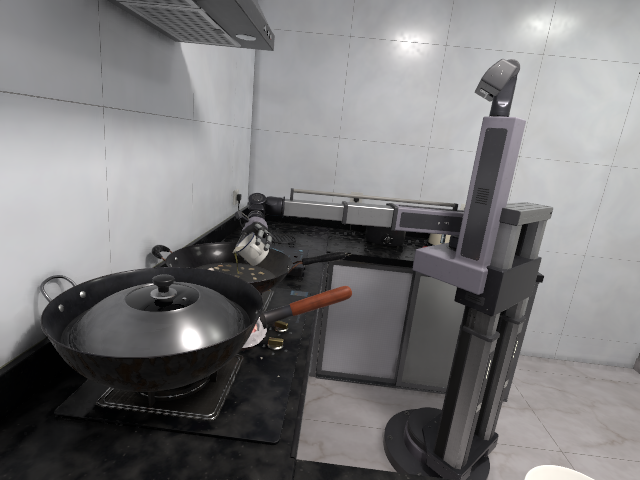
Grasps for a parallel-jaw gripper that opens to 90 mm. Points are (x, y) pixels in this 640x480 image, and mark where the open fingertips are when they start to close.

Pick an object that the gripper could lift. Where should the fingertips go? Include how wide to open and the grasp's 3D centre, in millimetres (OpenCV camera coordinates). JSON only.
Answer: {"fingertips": [[263, 344], [286, 348]], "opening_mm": 65, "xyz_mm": [-124, 294, 1024]}

